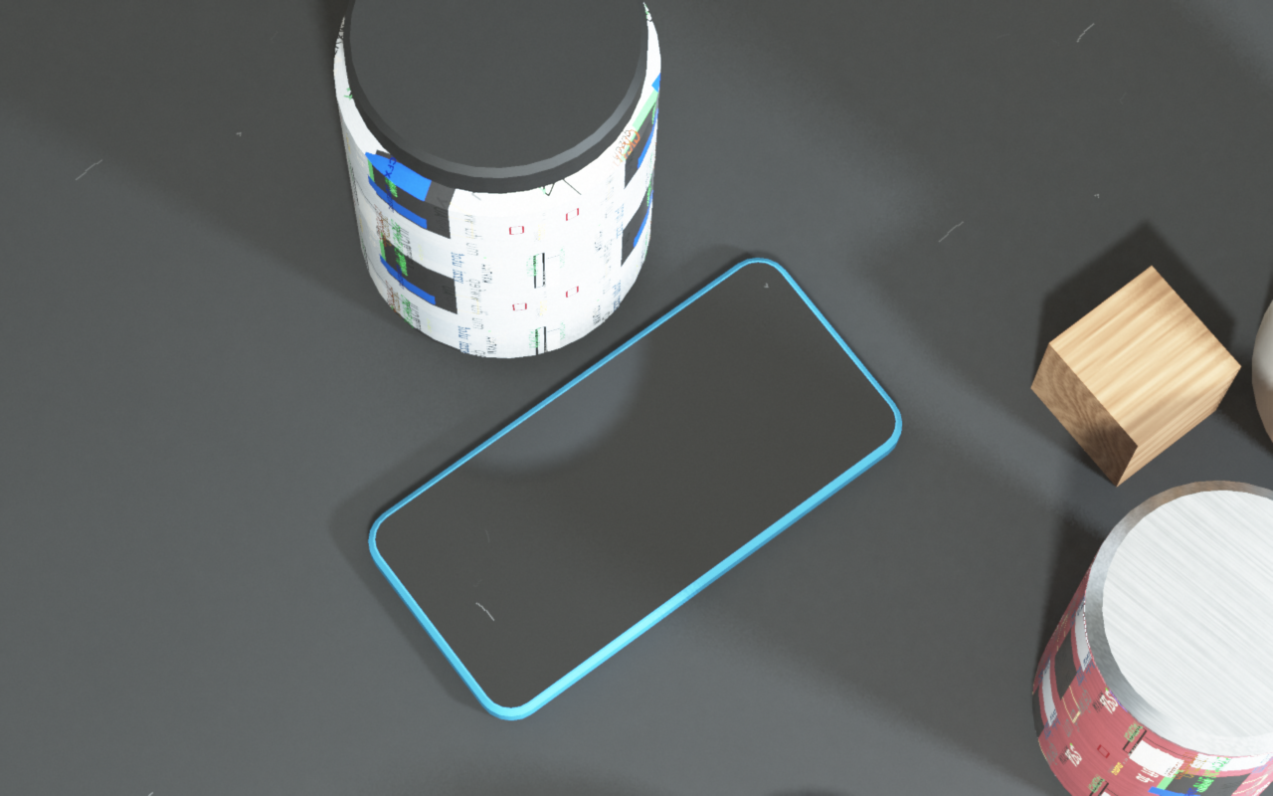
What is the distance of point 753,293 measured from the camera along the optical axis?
98.2 centimetres

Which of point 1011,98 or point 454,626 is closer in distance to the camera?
point 454,626

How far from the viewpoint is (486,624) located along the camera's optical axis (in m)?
0.947

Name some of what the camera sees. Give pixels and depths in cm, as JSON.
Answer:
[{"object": "phone", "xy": [634, 488], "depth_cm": 96.1}, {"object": "jar", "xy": [500, 162], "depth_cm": 85.4}]

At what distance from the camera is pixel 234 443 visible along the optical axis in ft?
3.189

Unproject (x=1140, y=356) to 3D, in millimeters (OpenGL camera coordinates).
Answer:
(145, 12, -944)

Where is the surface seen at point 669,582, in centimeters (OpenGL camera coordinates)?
(1.0, -5.4, -95.2)

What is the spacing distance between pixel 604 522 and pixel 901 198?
140mm

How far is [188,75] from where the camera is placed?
1.010m

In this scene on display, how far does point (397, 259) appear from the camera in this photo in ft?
3.053

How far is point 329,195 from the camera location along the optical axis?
3.275ft

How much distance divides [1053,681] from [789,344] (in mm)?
137

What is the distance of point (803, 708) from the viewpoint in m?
0.949

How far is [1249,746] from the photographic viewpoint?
838mm

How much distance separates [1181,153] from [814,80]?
11.5 cm

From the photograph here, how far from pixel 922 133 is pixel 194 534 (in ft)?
0.832
